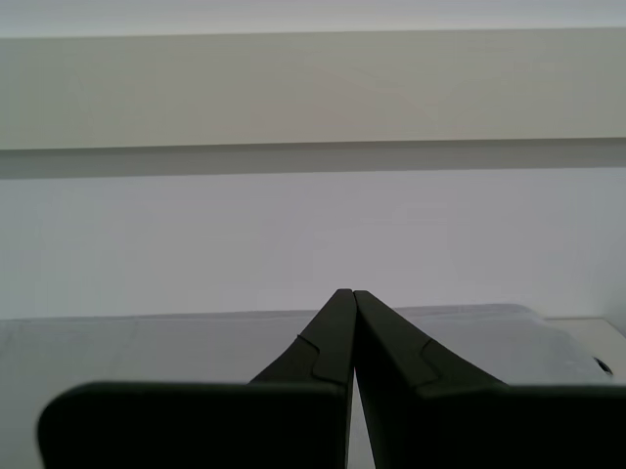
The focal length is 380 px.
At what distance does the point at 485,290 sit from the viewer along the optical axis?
57.2 cm

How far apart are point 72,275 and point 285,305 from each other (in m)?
0.319

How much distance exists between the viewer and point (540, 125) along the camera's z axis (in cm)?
42.8

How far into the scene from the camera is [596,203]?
514 mm

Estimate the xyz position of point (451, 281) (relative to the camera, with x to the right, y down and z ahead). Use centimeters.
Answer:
(19.7, 6.6, 56.7)

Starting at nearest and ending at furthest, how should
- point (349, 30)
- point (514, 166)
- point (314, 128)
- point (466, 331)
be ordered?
point (349, 30) → point (314, 128) → point (514, 166) → point (466, 331)

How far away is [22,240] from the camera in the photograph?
0.539 meters

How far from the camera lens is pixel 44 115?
41.8 cm

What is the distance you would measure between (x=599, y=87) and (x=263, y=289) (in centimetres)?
48.6

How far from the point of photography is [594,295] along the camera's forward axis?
57.3cm

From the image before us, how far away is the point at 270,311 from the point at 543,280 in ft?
1.355

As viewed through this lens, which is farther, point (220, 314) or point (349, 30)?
point (220, 314)

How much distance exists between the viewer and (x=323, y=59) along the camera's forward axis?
0.395 meters

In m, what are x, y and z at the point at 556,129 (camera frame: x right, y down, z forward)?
(0.270, -0.123, 0.429)

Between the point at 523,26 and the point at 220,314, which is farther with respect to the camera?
the point at 220,314

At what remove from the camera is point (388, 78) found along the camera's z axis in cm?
40.5

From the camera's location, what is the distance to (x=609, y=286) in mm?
566

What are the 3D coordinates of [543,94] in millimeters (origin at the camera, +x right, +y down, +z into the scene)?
(246, -157, 413)

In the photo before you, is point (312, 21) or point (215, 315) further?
point (215, 315)

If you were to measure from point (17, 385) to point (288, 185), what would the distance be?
17.20 inches

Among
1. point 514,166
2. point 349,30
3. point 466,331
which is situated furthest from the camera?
point 466,331

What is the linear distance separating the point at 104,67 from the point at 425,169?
0.390m

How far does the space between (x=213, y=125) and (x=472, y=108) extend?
0.947ft
